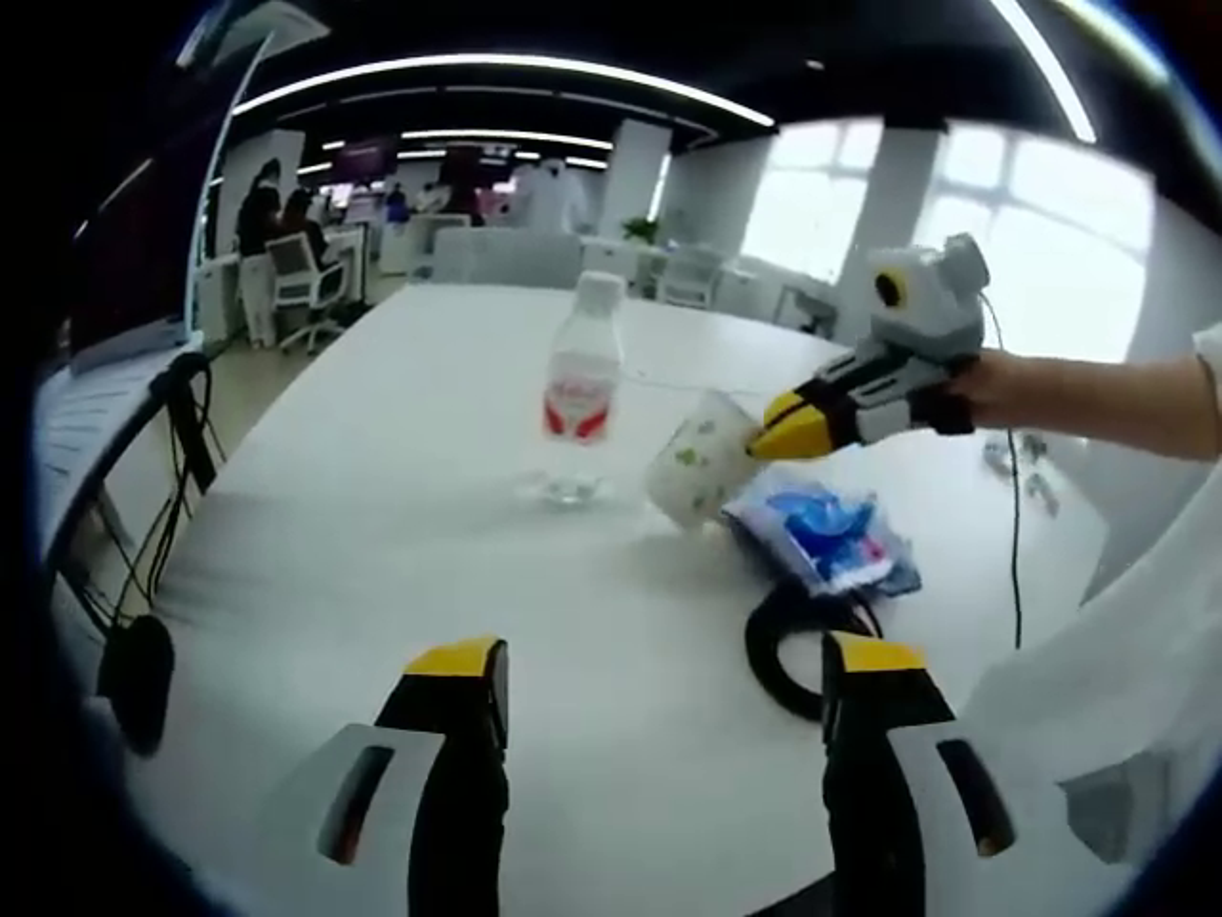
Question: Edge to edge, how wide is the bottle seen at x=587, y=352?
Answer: about 4.9cm

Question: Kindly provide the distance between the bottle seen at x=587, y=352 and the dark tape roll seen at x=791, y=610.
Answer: about 23.0cm

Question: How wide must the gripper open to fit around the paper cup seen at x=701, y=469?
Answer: about 5.5cm

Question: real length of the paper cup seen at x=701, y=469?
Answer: about 8.3cm

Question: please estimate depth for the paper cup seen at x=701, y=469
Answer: about 25.3cm

